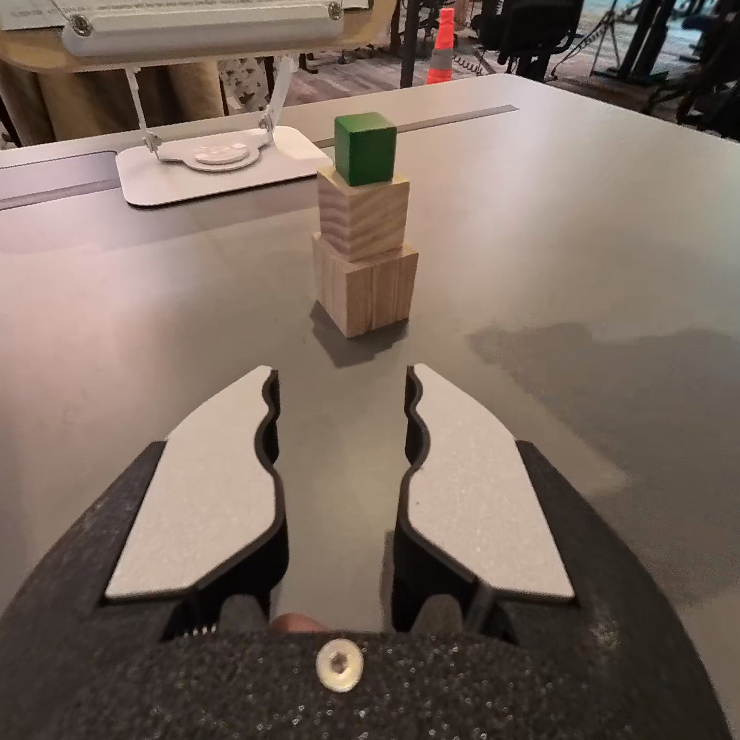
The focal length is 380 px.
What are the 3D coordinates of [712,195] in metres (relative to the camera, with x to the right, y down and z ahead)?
(0.343, -0.174, 0.429)

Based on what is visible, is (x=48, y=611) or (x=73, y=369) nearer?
(x=48, y=611)

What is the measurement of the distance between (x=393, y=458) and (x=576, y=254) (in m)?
0.259

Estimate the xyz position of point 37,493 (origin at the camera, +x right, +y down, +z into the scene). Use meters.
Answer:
(-0.166, 0.062, 0.177)

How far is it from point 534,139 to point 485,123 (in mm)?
77

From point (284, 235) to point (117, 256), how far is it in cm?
14.3

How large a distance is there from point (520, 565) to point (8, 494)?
235 mm

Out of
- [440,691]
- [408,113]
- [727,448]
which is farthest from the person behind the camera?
[408,113]

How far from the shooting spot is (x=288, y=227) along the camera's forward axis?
36.3cm

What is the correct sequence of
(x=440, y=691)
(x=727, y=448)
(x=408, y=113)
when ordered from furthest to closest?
1. (x=408, y=113)
2. (x=727, y=448)
3. (x=440, y=691)

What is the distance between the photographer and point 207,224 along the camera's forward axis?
1.190ft

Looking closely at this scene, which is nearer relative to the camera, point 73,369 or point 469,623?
point 469,623

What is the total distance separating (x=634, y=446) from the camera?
0.213 metres

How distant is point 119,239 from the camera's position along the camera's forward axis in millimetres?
340

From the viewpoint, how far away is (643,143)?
530 mm

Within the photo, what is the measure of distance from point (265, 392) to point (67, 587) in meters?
0.062

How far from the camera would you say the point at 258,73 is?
6.883 ft

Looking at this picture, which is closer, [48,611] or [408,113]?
[48,611]

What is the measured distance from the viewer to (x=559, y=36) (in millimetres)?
2607

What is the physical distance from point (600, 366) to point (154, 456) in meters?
0.259

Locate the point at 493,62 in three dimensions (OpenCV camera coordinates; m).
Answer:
(1.083, -2.745, 3.782)

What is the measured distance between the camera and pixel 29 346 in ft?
0.805

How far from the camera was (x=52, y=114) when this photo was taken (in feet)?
3.850
